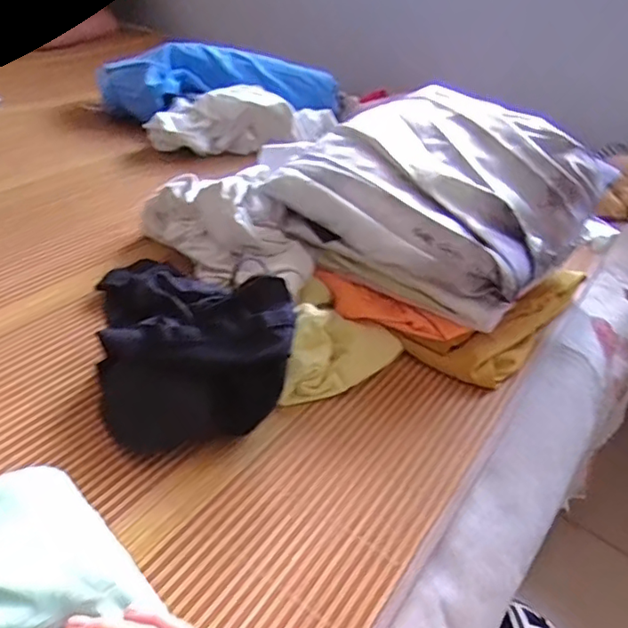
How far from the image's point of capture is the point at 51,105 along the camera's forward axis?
1.19 m

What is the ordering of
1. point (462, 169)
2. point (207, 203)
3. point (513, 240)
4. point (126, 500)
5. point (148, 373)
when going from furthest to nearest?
point (207, 203) → point (462, 169) → point (513, 240) → point (148, 373) → point (126, 500)

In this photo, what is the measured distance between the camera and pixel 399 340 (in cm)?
60.9

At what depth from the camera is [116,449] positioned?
1.571 feet

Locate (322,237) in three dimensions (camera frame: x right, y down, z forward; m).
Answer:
(0.010, -0.089, 0.655)

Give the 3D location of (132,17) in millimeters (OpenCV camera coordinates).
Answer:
(-599, -977, 1871)

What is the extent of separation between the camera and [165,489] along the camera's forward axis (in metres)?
0.45

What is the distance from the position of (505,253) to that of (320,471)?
10.77 inches

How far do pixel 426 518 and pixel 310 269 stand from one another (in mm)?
299

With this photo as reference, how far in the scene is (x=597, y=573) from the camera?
1.03 meters

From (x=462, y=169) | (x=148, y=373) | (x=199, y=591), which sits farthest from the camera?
(x=462, y=169)

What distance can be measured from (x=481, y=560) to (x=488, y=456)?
96 millimetres

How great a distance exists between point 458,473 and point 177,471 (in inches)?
9.32

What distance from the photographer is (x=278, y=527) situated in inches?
17.33

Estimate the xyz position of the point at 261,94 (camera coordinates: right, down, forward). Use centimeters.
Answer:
(-9.7, -40.8, 105.7)

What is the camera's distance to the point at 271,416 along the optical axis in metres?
0.52

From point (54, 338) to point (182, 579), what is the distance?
29.2cm

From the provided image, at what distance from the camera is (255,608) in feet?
1.29

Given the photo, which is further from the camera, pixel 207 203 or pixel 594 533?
pixel 594 533

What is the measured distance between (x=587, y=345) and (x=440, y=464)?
28.6 cm

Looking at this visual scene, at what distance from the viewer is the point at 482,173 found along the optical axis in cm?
64.7

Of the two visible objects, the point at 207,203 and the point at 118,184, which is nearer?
the point at 207,203

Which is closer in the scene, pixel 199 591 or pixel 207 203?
pixel 199 591
